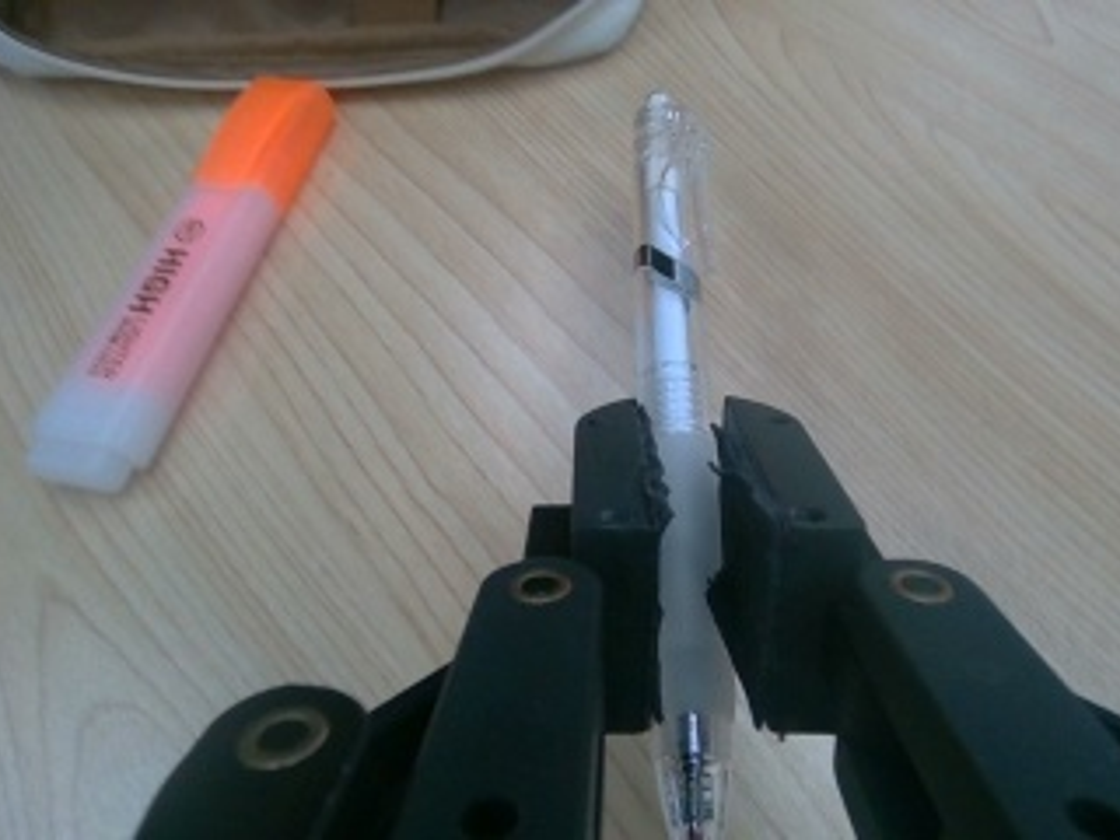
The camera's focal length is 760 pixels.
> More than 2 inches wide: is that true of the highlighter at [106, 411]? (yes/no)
no
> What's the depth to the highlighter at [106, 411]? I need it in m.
approximately 0.159 metres
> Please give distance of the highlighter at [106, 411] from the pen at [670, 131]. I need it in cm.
approximately 13.0 centimetres
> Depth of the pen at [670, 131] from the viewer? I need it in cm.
approximately 14.5 centimetres
